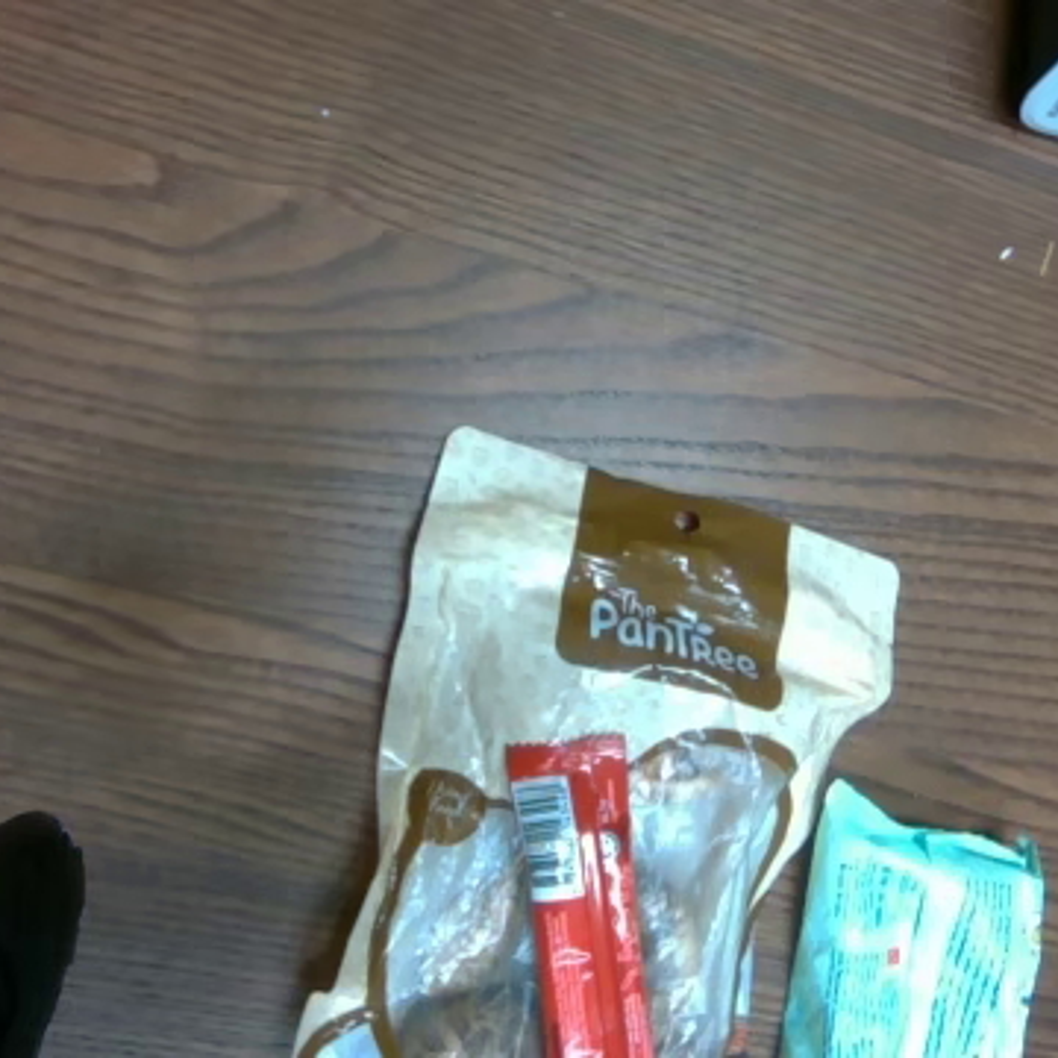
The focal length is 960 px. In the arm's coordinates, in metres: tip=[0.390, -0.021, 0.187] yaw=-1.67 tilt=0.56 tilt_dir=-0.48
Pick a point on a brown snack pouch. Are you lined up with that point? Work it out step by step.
Brown snack pouch: pixel (633, 612)
Spot straight below the gripper: (425, 690)
Gap right in the picture: about 0.057 m
Gap up in the picture: about 0.022 m
Picture right, in the arm's axes = (cos(yaw), sin(yaw)) = (cos(-1.67), sin(-1.67)) = (-0.099, -0.995)
Picture up, in the arm's axes = (-sin(yaw), cos(yaw)) = (0.995, -0.099)
Move = gap right * picture right + gap up * picture up = 0.057 * (-0.099, -0.995) + 0.022 * (0.995, -0.099) = (0.016, -0.059) m
New position = tip + move = (0.390, -0.021) + (0.016, -0.059) = (0.406, -0.080) m
Length of the move = sqrt(0.016^2 + (-0.059)^2) = 0.061 m
Lined up (within 0.02 m)? 0.061 >= 0.02, so no
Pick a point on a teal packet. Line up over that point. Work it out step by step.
Teal packet: pixel (918, 938)
Spot straight below the gripper: (425, 690)
Gap right in the picture: about 0.148 m
Gap up in the picture: about -0.077 m
Picture right, in the arm's axes = (cos(yaw), sin(yaw)) = (cos(-1.67), sin(-1.67)) = (-0.099, -0.995)
Picture up, in the arm's axes = (-sin(yaw), cos(yaw)) = (0.995, -0.099)
Move = gap right * picture right + gap up * picture up = 0.148 * (-0.099, -0.995) + (-0.077) * (0.995, -0.099) = (-0.091, -0.140) m
New position = tip + move = (0.390, -0.021) + (-0.091, -0.140) = (0.299, -0.161) m
Length of the move = sqrt((-0.091)^2 + (-0.140)^2) = 0.167 m
Lined up before moving (within 0.02 m)? 0.167 >= 0.02, so no
